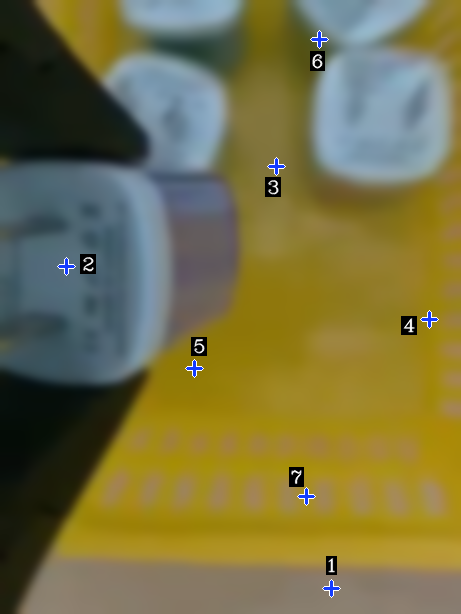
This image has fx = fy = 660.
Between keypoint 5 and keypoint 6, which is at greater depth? keypoint 5
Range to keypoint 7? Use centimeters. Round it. 13 centimetres
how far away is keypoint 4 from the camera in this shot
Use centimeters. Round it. 17 centimetres
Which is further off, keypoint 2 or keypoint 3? keypoint 3
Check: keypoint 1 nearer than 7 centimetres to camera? no
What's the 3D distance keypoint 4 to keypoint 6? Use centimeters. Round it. 7 centimetres
